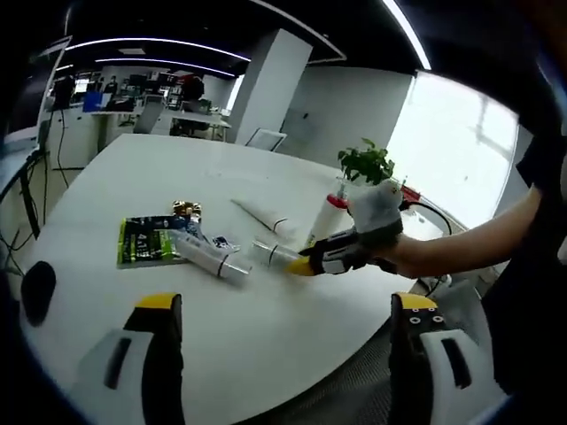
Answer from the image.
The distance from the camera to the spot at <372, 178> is 0.98m.
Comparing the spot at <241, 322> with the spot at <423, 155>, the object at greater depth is the spot at <423, 155>.
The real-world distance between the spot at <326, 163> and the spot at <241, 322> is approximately 3.13m.
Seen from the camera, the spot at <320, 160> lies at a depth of 3.18m.
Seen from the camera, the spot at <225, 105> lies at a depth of 5.27m.
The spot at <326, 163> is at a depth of 3.09m.
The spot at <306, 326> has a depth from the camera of 0.23m.
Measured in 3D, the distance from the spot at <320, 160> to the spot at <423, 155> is 1.76m.
